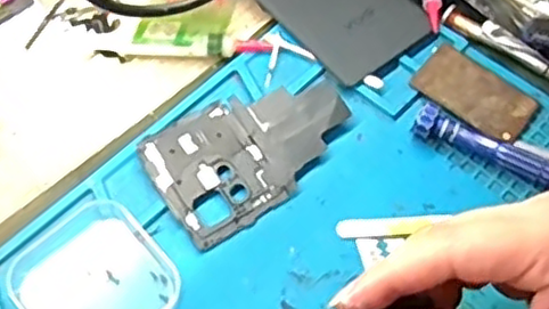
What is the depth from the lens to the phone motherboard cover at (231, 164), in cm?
38.6
